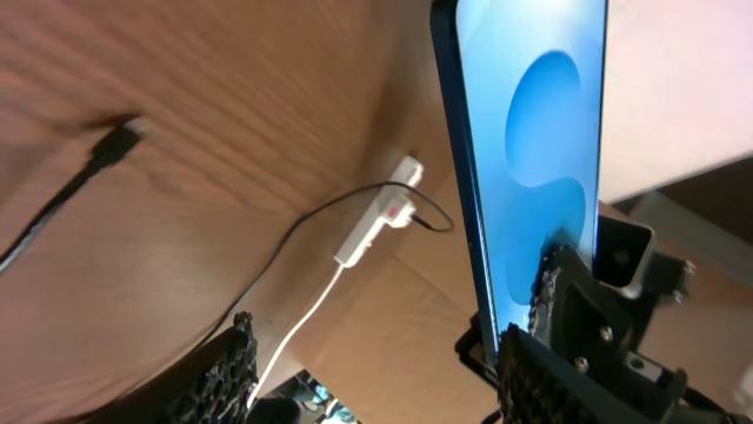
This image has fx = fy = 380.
1. Along the approach vector, what's the offset from the TCP to the phone @ x=524, y=157? I need it in millimeters. Digits only.
44
2. In which lateral direction, left or right, does the phone @ x=524, y=157 sit relative to the gripper?
right
3. Find the gripper-frame vertical offset from the pointing axis to the phone @ x=524, y=157. I need it in millimeters.
35 up
